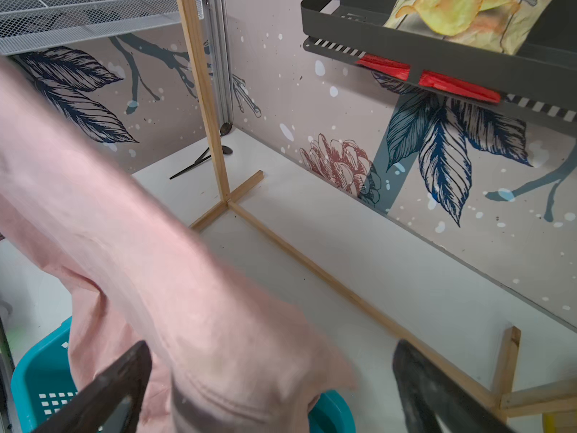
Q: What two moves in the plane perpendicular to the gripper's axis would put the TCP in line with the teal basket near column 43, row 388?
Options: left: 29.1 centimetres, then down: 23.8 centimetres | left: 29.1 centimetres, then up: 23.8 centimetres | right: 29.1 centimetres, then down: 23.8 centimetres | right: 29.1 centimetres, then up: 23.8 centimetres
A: left: 29.1 centimetres, then down: 23.8 centimetres
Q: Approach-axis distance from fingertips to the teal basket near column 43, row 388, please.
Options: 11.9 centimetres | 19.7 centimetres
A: 11.9 centimetres
